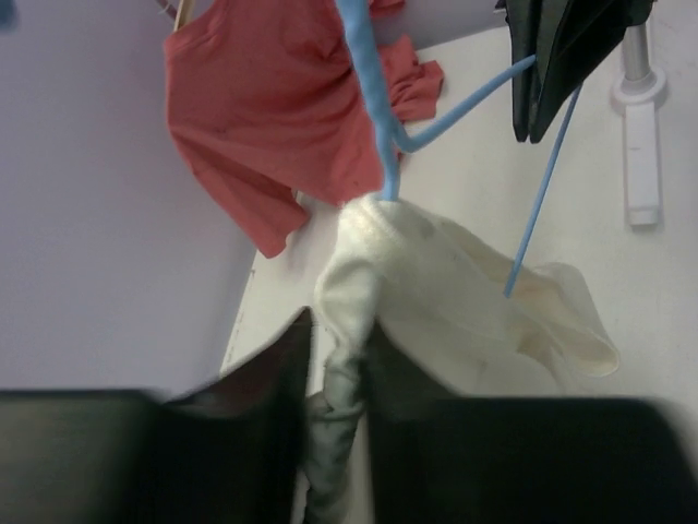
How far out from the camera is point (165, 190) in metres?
0.688

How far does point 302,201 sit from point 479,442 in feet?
2.572

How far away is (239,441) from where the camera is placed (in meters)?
0.060

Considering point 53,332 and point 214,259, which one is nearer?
point 53,332

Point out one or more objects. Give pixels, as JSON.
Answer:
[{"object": "hanger", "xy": [376, 109]}]

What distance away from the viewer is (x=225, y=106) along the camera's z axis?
59.8 cm

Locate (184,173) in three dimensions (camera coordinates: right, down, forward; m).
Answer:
(-0.290, -0.156, 0.717)

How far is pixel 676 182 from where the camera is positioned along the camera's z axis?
0.469 meters

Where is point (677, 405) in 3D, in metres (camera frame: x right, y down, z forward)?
(0.305, 0.133, 0.399)

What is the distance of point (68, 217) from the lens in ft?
1.884

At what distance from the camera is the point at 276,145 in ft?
2.216

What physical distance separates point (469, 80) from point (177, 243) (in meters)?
0.553

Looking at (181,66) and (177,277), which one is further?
(177,277)

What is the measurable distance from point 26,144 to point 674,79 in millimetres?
811

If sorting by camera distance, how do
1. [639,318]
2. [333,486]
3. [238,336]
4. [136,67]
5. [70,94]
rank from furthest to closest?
[238,336]
[136,67]
[70,94]
[639,318]
[333,486]

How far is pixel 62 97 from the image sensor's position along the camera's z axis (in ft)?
1.858

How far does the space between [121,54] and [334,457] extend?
0.720 metres

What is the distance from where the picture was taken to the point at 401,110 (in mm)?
699
